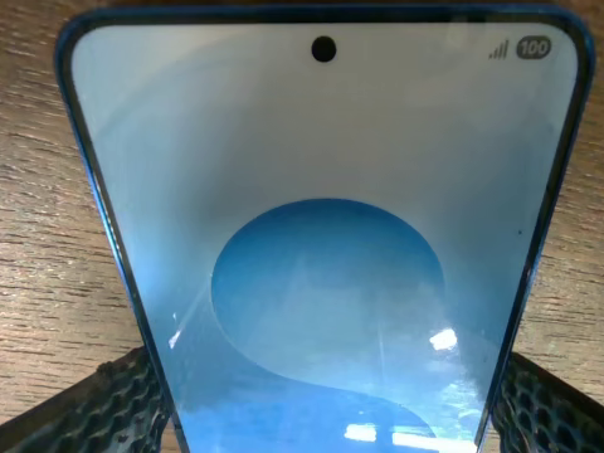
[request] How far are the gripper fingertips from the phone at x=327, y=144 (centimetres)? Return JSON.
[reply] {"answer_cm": 5.6}
